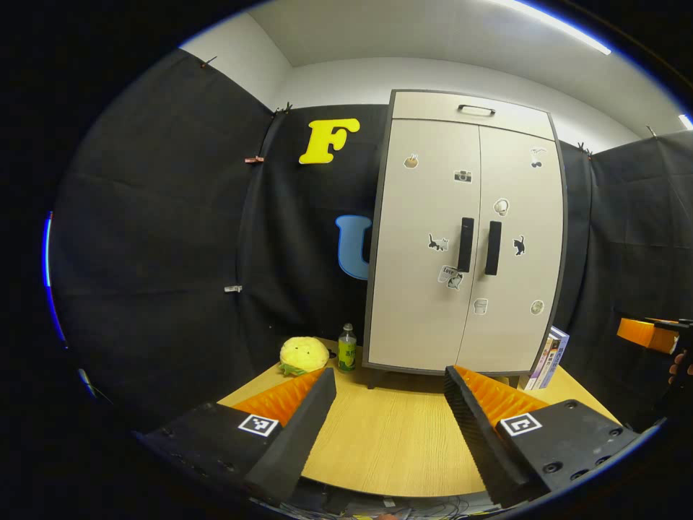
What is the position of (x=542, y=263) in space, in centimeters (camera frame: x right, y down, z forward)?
(49.3, 1.1, 43.2)

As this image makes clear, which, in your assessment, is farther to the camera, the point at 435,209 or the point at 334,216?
the point at 334,216

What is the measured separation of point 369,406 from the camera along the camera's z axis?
531 millimetres

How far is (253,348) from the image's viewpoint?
3.720 feet

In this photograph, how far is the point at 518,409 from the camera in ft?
0.204

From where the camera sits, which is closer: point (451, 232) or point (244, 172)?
point (451, 232)

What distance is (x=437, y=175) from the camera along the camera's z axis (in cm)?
51.5

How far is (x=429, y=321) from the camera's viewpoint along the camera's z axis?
54.0cm

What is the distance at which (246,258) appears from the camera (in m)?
1.096

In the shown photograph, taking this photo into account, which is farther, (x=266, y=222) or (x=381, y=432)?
(x=266, y=222)

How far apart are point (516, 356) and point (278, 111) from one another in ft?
5.717

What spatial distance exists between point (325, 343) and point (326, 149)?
1.055m

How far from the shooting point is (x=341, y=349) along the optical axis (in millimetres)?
768

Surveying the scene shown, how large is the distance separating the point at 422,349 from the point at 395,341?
0.079 m

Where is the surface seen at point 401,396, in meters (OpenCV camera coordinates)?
(0.143, 0.469, 0.572)

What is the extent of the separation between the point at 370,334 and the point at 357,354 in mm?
316

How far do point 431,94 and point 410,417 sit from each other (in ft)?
3.533

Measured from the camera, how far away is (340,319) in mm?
1060

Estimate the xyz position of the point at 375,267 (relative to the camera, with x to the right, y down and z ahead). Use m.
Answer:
(0.072, 0.022, 0.582)

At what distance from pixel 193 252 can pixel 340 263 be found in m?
0.667

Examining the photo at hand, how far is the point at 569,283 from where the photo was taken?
720 millimetres
